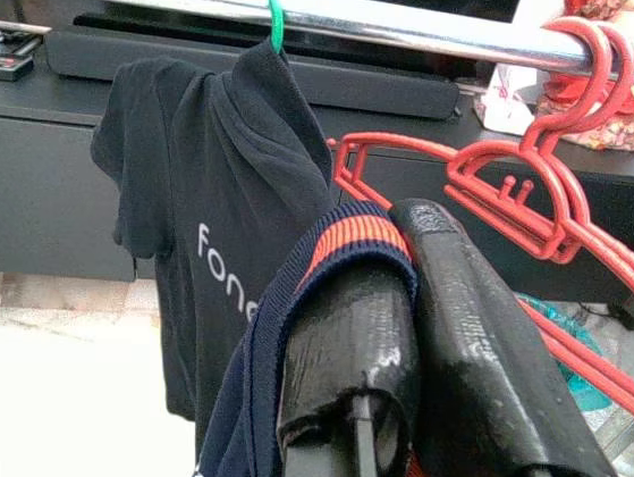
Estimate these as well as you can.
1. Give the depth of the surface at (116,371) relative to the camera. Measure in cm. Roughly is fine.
approximately 99cm
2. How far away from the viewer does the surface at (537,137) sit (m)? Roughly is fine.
approximately 0.29m
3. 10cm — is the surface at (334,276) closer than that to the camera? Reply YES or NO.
YES
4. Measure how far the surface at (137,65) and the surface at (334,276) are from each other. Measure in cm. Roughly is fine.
approximately 37cm
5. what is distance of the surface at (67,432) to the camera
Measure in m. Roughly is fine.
approximately 0.87m
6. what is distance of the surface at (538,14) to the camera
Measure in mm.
approximately 1081mm
